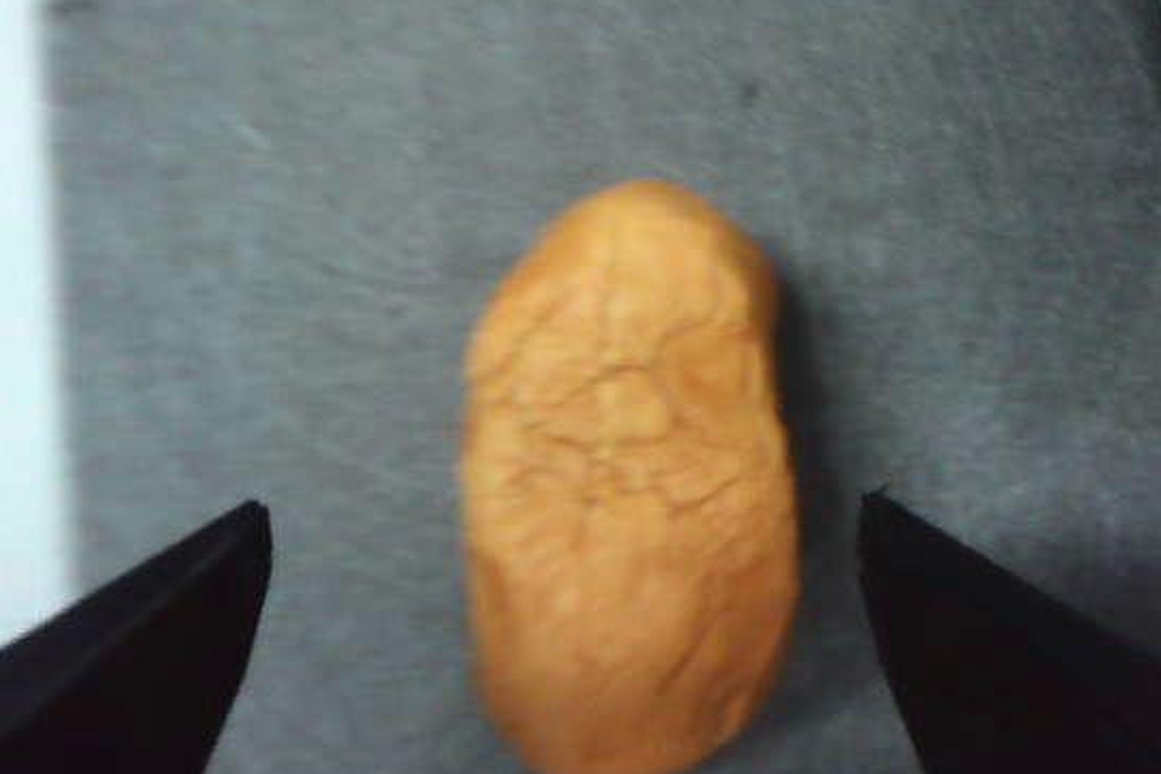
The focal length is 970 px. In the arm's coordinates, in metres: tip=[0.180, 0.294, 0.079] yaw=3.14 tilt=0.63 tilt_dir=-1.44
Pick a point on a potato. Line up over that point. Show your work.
Potato: pixel (633, 476)
Where the gripper would land: (578, 532)
Gap right in the image ~ 0.007 m
Gap up in the image ~ 0.008 m
Image right, in the arm's axes = (cos(yaw), sin(yaw)) = (cos(3.14), sin(3.14)) = (-1.000, 0.002)
Image up, in the arm's axes = (-sin(yaw), cos(yaw)) = (-0.002, -1.000)
Move = gap right * image right + gap up * image up = 0.007 * (-1.000, 0.002) + 0.008 * (-0.002, -1.000) = (-0.007, -0.008) m
New position = tip + move = (0.180, 0.294) + (-0.007, -0.008) = (0.173, 0.286) m
Distance to move = sqrt((-0.007)**2 + (-0.008)**2) = 0.011 m
Lined up to begin with (within 0.02 m)? 0.011 < 0.02, so yes
